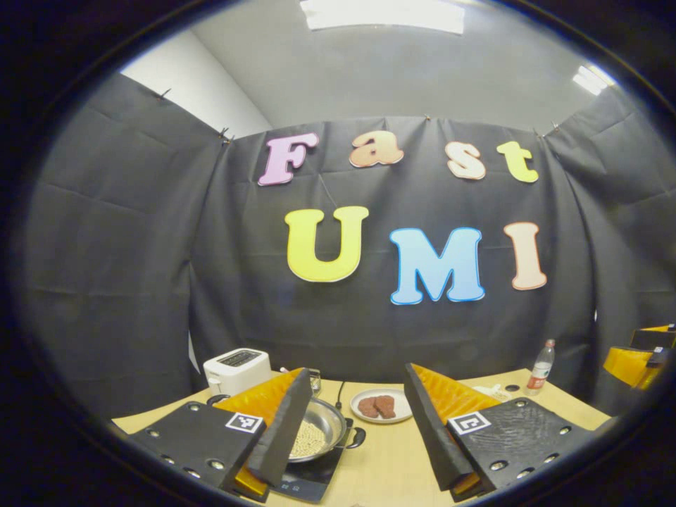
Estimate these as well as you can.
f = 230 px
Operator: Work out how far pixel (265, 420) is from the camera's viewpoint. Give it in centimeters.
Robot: Around 7.6 cm.
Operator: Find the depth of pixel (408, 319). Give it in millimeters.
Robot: Pixel (408, 319) sits about 793 mm away.
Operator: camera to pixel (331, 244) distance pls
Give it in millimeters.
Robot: About 897 mm.
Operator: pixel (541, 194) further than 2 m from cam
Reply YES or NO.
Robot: NO
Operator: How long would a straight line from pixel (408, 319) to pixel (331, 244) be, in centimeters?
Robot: Estimated: 44.8 cm.
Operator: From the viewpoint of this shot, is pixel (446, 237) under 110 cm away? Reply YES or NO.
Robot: YES
